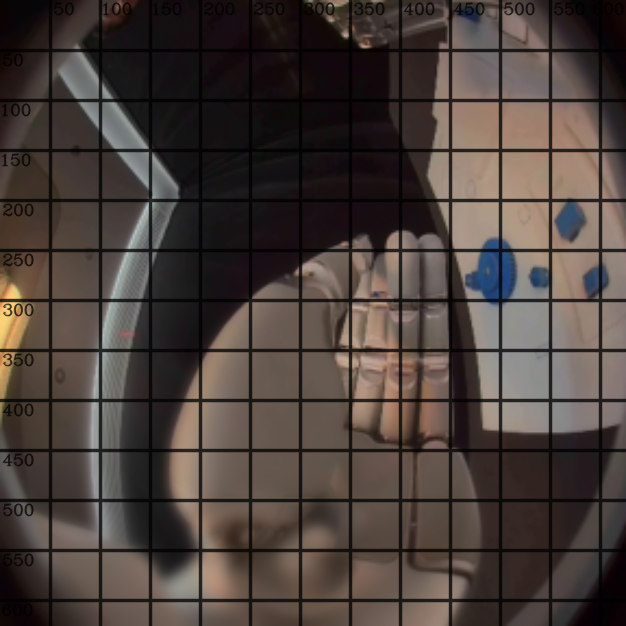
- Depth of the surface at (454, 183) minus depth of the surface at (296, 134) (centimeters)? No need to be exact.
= -72
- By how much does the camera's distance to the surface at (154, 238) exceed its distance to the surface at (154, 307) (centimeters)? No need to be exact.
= 21
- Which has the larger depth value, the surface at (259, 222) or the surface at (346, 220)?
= surface at (259, 222)
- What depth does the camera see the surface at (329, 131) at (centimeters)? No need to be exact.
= 85
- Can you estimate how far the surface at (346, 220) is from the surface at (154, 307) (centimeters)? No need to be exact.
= 112
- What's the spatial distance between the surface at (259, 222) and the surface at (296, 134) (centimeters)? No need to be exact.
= 59
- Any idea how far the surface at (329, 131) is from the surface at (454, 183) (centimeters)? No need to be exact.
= 90
